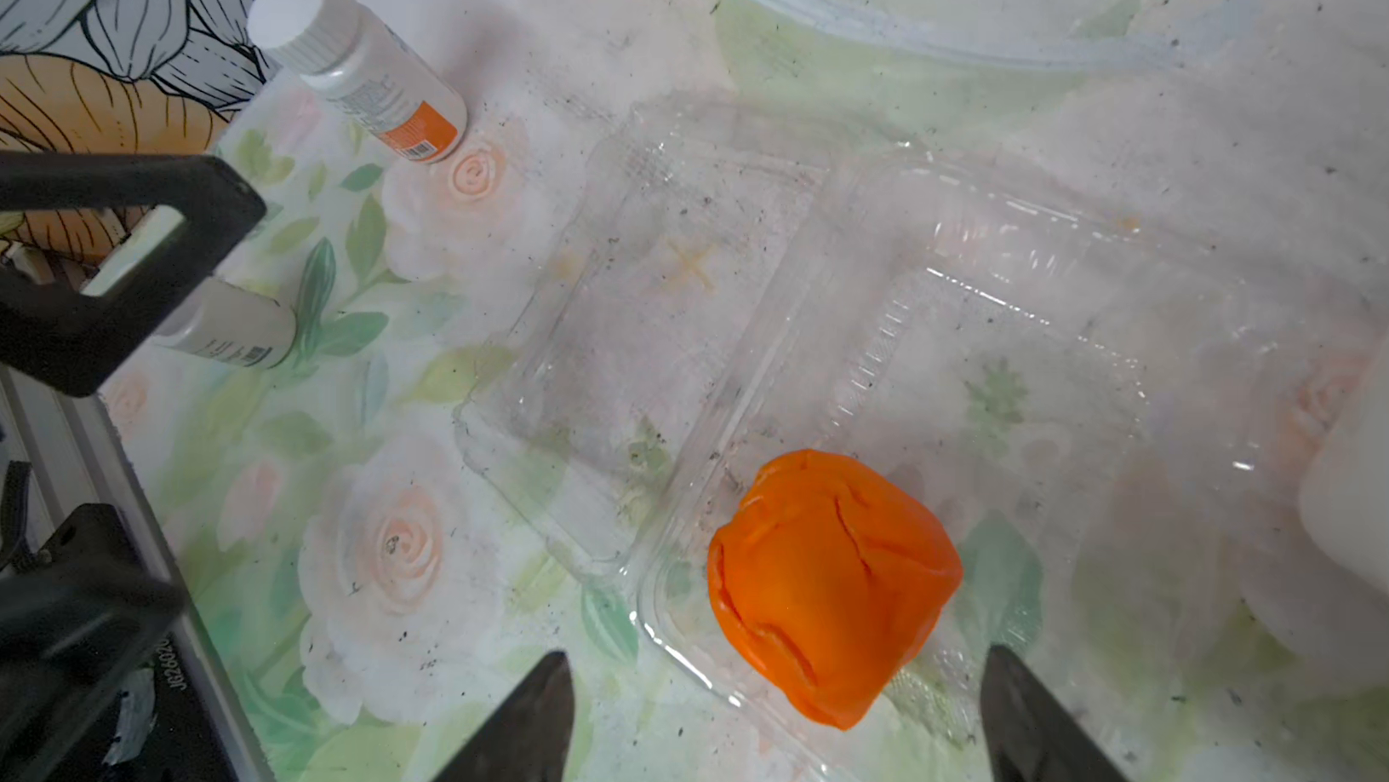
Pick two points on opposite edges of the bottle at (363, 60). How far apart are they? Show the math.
Real span ≈ 4.0 cm
Edge pixels: (329, 103), (388, 29)
Apparent span = sqrt((388 - 329)^2 + (103 - 29)^2) = 95 px
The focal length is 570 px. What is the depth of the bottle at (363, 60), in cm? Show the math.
Depth = focal length * real span / apparent span = 570 * 4.0 / 95 = 24.0 cm
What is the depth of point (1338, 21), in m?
0.22
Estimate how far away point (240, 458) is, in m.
0.29
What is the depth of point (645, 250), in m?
0.26
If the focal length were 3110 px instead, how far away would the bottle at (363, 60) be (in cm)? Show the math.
Depth = focal length * real span / apparent span = 3110 * 4.0 / 95 = 130.9 cm
